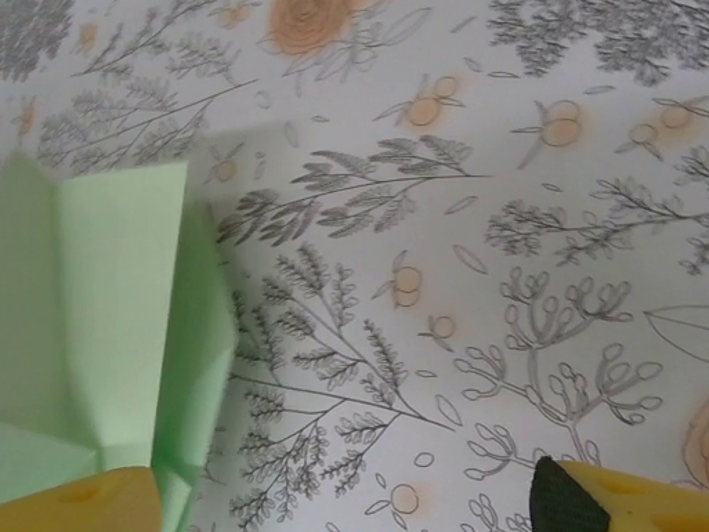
sensor-to-plane at <78, 311> distance (centimetres) = 17.6
the plane at <78, 311> / the spot at pixel <328, 236> distance (centimetres) = 8.9
farther object (the spot at pixel <691, 343> | the spot at pixel <442, 6>) = spot at pixel <442, 6>
the spot at pixel <499, 527> distance to camera (centimetres) = 15.2
measured depth of the spot at pixel <53, 340> (centimetres) = 17.2
direct distance the spot at pixel <442, 6>–the spot at pixel <691, 343> (centimetres) = 13.9
the spot at pixel <73, 33> camera distance (centimetres) = 31.1
range the spot at pixel <499, 527> to the spot at pixel <53, 340> (centimetres) = 15.0
